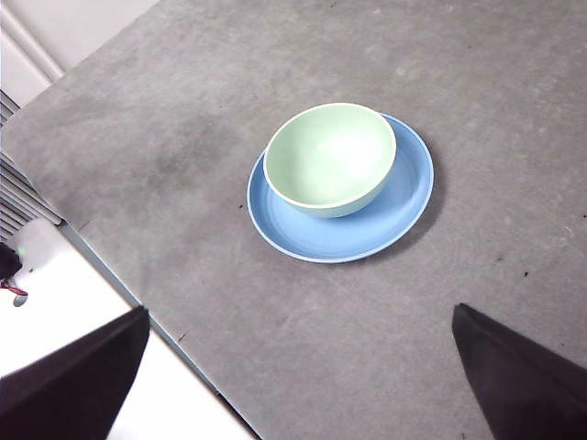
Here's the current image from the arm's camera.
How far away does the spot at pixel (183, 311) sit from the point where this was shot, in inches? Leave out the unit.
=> 17.0
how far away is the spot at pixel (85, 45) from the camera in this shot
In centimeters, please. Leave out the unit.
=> 136.0
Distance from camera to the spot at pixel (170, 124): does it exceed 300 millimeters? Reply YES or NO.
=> YES.
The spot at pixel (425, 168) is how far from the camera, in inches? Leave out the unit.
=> 16.9
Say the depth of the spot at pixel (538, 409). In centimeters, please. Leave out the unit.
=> 8.5
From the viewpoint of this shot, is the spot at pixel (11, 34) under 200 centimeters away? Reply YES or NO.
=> YES.
